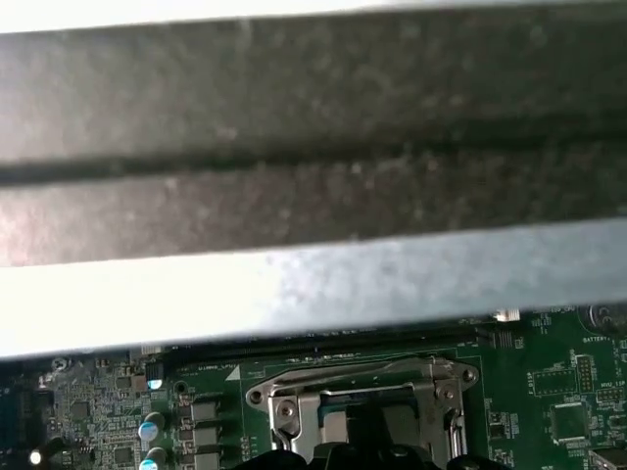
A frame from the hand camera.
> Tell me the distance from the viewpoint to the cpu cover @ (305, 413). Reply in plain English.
The distance from the camera to the cpu cover @ (305, 413) is 16.2 centimetres.
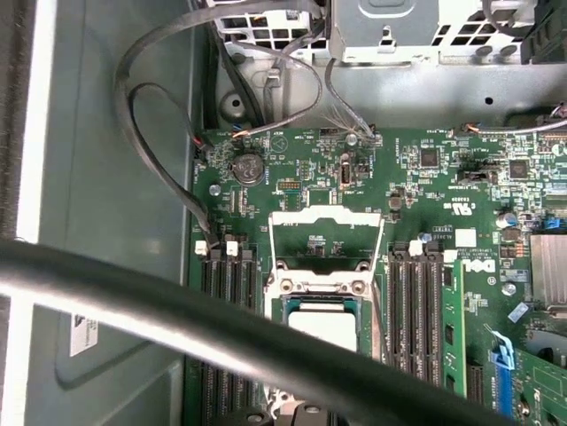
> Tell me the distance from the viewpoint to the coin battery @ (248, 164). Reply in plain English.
The distance from the camera to the coin battery @ (248, 164) is 24.0 centimetres.
